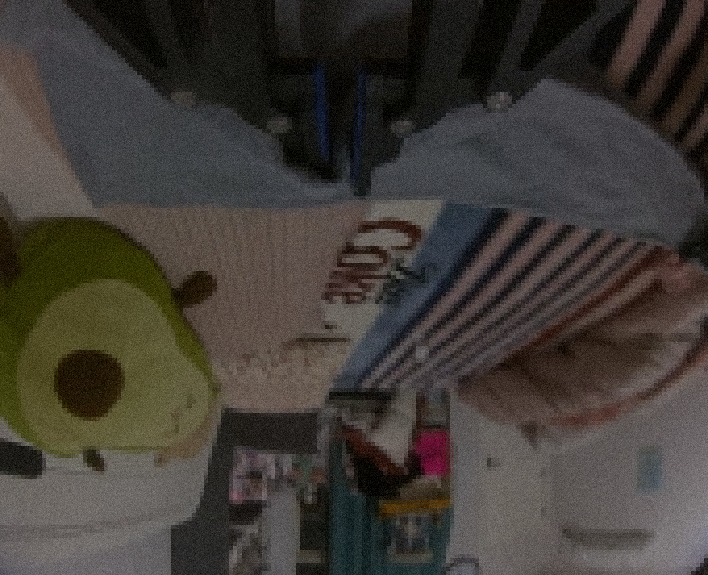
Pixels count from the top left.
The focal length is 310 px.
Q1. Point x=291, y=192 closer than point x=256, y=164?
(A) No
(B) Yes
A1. A

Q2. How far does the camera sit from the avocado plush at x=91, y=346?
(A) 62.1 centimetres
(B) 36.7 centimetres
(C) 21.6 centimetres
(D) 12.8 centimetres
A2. C

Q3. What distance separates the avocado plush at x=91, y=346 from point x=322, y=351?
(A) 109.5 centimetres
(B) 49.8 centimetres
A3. B

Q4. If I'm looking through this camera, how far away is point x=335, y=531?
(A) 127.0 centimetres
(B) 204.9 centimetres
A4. B

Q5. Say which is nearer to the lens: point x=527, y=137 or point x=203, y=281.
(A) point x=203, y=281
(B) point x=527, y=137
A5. B

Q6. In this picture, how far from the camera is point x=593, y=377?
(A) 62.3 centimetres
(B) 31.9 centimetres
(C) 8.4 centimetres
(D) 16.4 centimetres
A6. A

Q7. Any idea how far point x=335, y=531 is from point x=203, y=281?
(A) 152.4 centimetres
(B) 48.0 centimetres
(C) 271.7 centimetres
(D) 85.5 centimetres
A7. C

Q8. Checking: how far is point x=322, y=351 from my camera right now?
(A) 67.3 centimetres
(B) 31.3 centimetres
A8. A

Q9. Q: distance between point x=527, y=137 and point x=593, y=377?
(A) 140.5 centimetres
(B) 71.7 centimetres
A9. B

